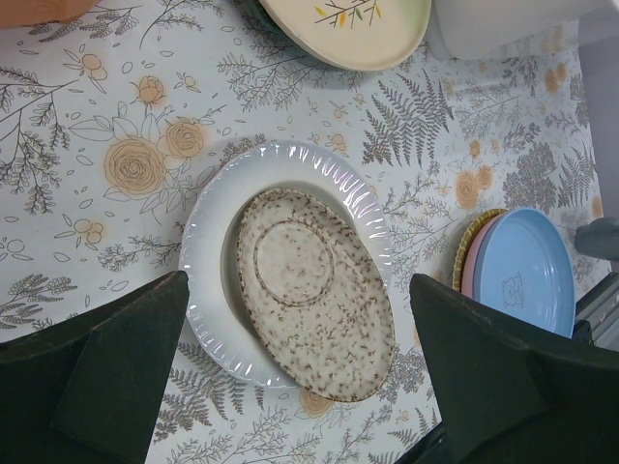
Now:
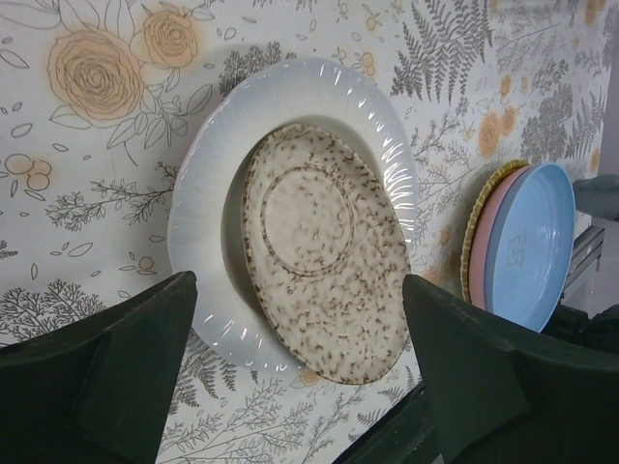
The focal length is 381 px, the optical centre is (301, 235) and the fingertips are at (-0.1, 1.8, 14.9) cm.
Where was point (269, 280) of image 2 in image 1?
[262, 308]
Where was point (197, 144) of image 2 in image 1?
[199, 204]
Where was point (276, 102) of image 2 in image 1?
[258, 173]
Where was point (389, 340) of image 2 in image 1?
[375, 364]
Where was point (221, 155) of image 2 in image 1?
[218, 211]
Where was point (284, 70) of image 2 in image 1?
[263, 150]
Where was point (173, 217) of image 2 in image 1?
[183, 256]
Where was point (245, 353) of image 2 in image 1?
[243, 368]
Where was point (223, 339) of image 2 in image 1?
[224, 355]
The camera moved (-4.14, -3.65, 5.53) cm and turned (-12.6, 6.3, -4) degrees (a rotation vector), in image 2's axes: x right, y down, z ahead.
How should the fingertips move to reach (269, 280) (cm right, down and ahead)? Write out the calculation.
Same point in image 1: (262, 308)
Lens distortion: small
With the camera's turn undone = (262, 308) rotated by (12.6, -6.3, 4) degrees = (218, 219)
Shift in y = 219 - 280 = -61 px
Pixels from centre = 219 - 235 = -16 px
Depth = (focal length * move down - pixels from centre * move ahead) / shift = (381 * (-3.65) - (-16) * 5.53) / (-61) = (-1390.65 - (-88.48)) / (-61) = -1302.17 / (-61) = 21.3 cm
Right of the camera = (x - centre x) * depth / focal length = (269 - 301) * 21.3 / 381 = -1.8 cm
Down from the camera = (y - centre y) * depth / focal length = (280 - 235) * 21.3 / 381 = 2.5 cm
Offset = (right, down, depth) - fingertips = (-1.8, 2.5, 21.3) - (-0.1, 1.8, 14.9) = (-1.7, 0.7, 6.4) cm
Would closing now pinch that exact spot? no
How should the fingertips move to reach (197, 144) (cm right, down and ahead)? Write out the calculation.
Same point in image 1: (199, 204)
Lens distortion: small
With the camera's turn undone = (199, 204) rotated by (12.6, -6.3, 4) degrees = (152, 104)
Shift in x = 152 - 197 = -45 px
Pixels from centre = 152 - 301 = -149 px
Depth = (focal length * move right - pixels from centre * move ahead) / shift = (381 * (-4.14) - (-149) * 5.53) / (-45) = (-1577.34 - (-823.97)) / (-45) = -753.37 / (-45) = 16.7 cm
Right of the camera = (x - centre x) * depth / focal length = (197 - 301) * 16.7 / 381 = -4.6 cm
Down from the camera = (y - centre y) * depth / focal length = (144 - 235) * 16.7 / 381 = -4.0 cm
Offset = (right, down, depth) - fingertips = (-4.6, -4.0, 16.7) - (-0.1, 1.8, 14.9) = (-4.5, -5.8, 1.8) cm
Would closing now pinch that exact spot? no
